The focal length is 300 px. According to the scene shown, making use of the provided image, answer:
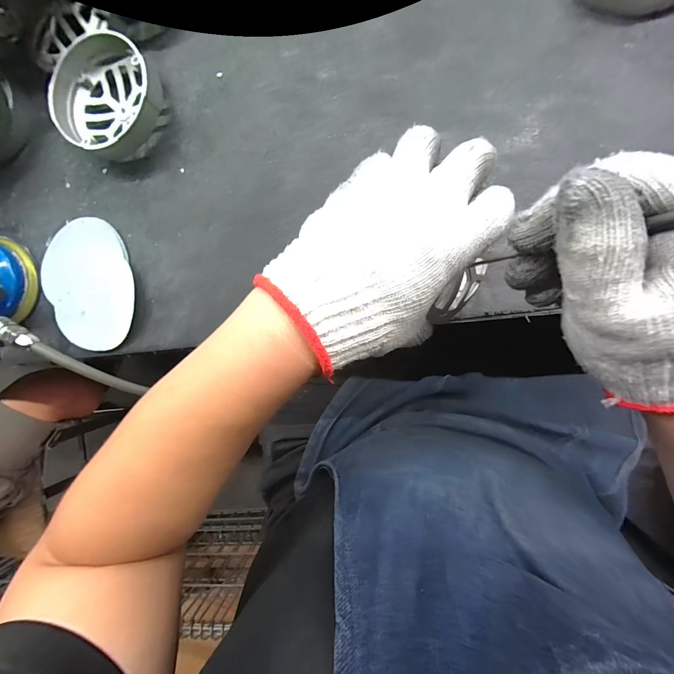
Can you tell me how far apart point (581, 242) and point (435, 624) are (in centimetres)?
19.6

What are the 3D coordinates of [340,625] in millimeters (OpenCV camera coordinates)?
(2, 145, 153)

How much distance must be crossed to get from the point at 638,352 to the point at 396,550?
16.3cm

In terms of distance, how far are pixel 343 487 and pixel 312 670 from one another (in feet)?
0.359

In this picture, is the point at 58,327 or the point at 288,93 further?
the point at 58,327

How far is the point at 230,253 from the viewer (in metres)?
0.339

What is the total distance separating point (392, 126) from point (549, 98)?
0.144 m

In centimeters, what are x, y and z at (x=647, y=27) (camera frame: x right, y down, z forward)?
(27.4, -27.3, 26.7)

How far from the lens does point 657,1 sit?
0.865 feet

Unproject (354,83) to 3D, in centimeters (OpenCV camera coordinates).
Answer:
(1.8, -26.1, 31.3)

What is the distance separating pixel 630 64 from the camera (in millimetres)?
270

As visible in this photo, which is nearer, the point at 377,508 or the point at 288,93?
the point at 377,508

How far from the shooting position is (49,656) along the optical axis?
15.0 cm

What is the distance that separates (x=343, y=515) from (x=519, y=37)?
44.6 cm

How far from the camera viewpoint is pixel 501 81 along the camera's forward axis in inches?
11.39

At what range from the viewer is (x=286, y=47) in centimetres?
32.5

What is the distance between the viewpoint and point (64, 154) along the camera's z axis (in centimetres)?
37.9

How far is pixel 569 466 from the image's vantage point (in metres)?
0.302

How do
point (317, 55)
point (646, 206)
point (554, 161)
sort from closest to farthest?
point (646, 206)
point (554, 161)
point (317, 55)

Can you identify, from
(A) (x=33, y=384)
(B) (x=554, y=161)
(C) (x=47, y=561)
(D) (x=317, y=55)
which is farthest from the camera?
(A) (x=33, y=384)

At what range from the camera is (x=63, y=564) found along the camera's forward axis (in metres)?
0.182

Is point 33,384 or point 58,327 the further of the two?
point 33,384

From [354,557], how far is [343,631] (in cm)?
3.9
